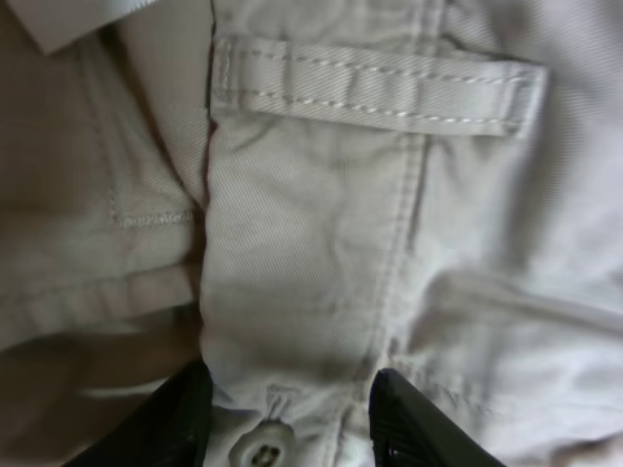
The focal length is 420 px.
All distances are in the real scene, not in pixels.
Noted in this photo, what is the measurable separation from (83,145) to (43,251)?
0.02m

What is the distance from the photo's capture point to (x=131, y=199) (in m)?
0.08

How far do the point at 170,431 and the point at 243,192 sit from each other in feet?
0.14

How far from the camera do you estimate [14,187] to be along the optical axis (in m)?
0.08

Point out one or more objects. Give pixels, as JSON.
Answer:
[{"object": "button", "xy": [261, 448]}, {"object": "waistband", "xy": [305, 299]}]

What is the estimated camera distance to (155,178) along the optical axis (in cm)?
8.2

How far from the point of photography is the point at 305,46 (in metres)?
0.08

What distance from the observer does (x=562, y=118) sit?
0.09 metres

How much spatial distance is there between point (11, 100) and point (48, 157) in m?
0.01

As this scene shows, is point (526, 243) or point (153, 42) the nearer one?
point (153, 42)

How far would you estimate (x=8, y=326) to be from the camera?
82 millimetres

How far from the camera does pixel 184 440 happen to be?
0.07 m

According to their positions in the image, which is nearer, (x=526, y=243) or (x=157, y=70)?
(x=157, y=70)

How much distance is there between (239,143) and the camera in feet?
0.27

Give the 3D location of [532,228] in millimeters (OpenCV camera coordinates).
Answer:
(50, -1, 98)

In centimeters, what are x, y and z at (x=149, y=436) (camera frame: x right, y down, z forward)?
(-2.4, 3.0, 6.0)

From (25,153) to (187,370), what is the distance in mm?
51
